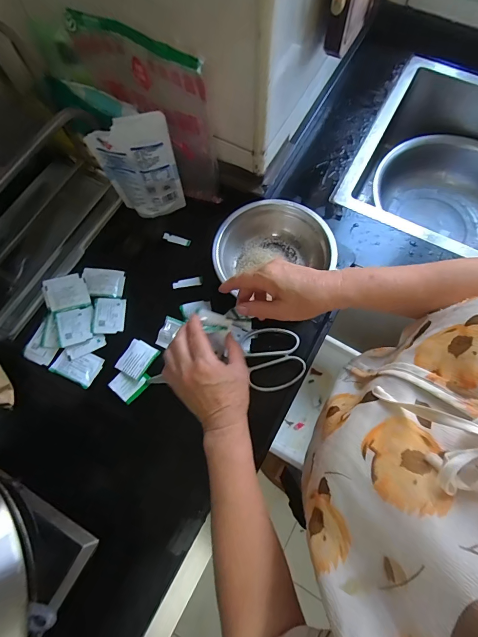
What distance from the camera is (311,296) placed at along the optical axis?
14.83 inches

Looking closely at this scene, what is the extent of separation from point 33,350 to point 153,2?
49.6cm

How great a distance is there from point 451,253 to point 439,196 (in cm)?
35.5

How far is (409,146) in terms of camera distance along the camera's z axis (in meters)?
0.80

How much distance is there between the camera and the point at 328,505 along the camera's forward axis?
261mm

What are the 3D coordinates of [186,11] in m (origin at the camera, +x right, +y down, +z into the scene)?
(-0.064, -0.373, 0.419)

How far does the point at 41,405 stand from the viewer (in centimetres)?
53.2

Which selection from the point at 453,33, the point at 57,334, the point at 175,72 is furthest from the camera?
the point at 453,33

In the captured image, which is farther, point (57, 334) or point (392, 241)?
point (392, 241)

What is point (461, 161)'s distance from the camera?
79.6 cm

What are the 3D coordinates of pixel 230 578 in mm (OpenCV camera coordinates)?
(-8, 244, 323)

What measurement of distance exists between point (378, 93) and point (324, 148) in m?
0.19

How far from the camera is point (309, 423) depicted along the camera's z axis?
25.97 inches

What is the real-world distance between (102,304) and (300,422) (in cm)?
41.8

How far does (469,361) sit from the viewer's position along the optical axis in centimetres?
26.0

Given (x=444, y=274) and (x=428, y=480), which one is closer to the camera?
(x=428, y=480)

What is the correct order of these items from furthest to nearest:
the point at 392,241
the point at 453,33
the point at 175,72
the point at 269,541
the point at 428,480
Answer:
1. the point at 453,33
2. the point at 392,241
3. the point at 175,72
4. the point at 269,541
5. the point at 428,480

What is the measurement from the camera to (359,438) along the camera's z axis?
0.27 metres

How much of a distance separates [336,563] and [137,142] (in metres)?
0.50

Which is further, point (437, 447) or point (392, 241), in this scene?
point (392, 241)

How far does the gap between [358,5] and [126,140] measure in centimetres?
34.5

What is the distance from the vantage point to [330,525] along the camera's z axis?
0.822ft

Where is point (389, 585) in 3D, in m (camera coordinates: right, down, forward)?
(0.087, 0.153, 0.198)
